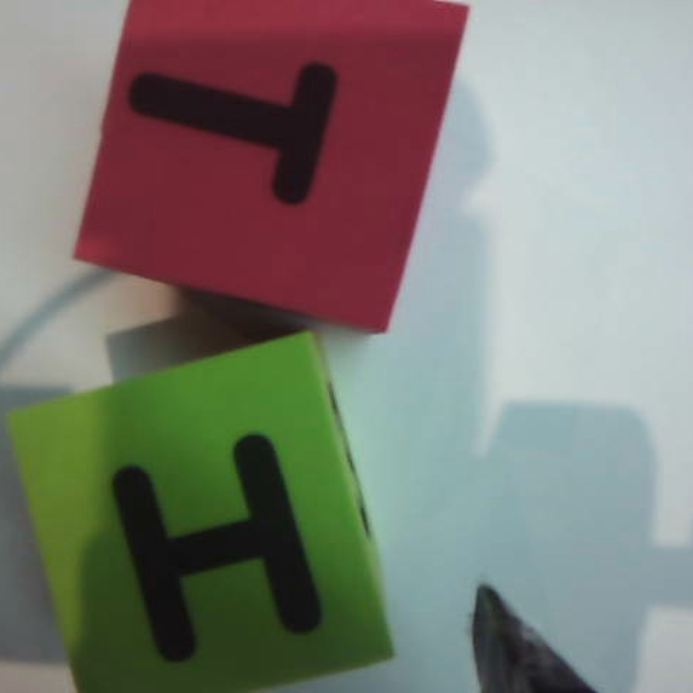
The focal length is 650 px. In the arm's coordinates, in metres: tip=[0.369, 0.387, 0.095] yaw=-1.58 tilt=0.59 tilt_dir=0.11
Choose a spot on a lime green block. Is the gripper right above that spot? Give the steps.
Lime green block: pixel (195, 501)
Spot straight below the gripper: (227, 583)
Offset right in the picture ≈ -0.005 m
Offset up in the picture ≈ 0.013 m
Picture right, in the arm's axes = (cos(yaw), sin(yaw)) = (cos(-1.58), sin(-1.58)) = (-0.009, -1.000)
Picture up, in the arm's axes = (-sin(yaw), cos(yaw)) = (1.000, -0.009)
Move = offset right · picture right + offset up · picture up = -0.005 · (-0.009, -1.000) + 0.013 · (1.000, -0.009) = (0.013, 0.005) m
Goal = tip + move = (0.369, 0.387) + (0.013, 0.005) = (0.382, 0.392) m
Length of the move = √(0.013² + 0.005²) = 0.014 m
Lined up (within 0.02 m)? 0.014 < 0.02, so yes
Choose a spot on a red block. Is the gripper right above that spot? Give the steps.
Red block: pixel (269, 130)
Spot straight below the gripper: (227, 583)
Offset right in the picture ≈ 0.006 m
Offset up in the picture ≈ 0.070 m
Picture right, in the arm's axes = (cos(yaw), sin(yaw)) = (cos(-1.58), sin(-1.58)) = (-0.009, -1.000)
Picture up, in the arm's axes = (-sin(yaw), cos(yaw)) = (1.000, -0.009)
Move = offset right · picture right + offset up · picture up = 0.006 · (-0.009, -1.000) + 0.070 · (1.000, -0.009) = (0.070, -0.007) m
Goal = tip + move = (0.369, 0.387) + (0.070, -0.007) = (0.439, 0.380) m
Length of the move = √(0.070² + (-0.007)²) = 0.070 m
Lined up (within 0.02 m)? 0.070 ≥ 0.02, so no
